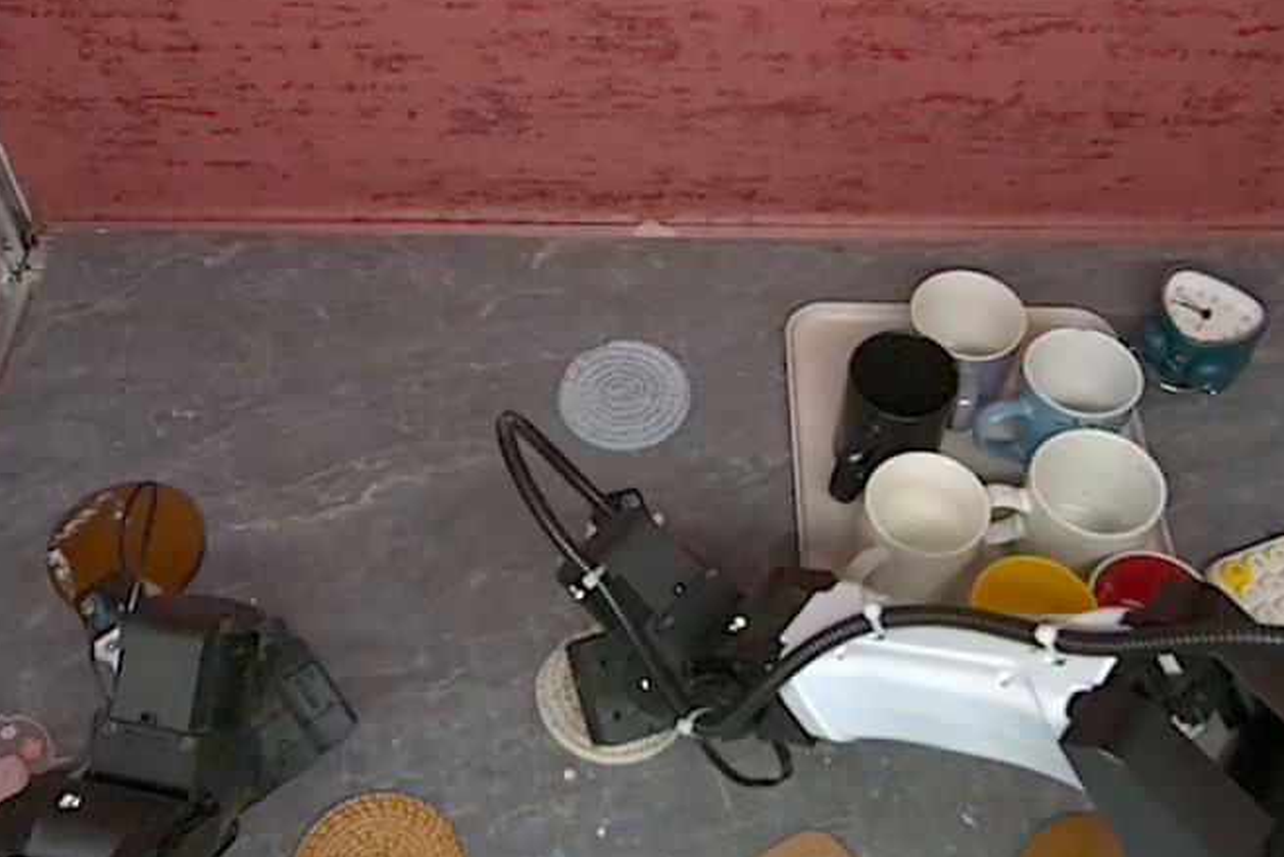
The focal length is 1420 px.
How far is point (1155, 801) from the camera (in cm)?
50.8
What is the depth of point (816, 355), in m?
1.162
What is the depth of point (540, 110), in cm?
116.2
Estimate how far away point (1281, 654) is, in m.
0.544
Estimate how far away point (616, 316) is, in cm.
118.4
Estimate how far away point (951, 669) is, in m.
0.592
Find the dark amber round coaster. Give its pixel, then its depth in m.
(102, 534), 1.057 m
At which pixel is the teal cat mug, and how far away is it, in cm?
(1204, 326), 112.0 cm
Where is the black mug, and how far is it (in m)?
(906, 391), 1.050 m
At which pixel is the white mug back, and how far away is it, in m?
(967, 308), 1.096 m
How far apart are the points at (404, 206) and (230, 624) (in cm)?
64.4
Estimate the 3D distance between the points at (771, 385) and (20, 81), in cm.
66.0
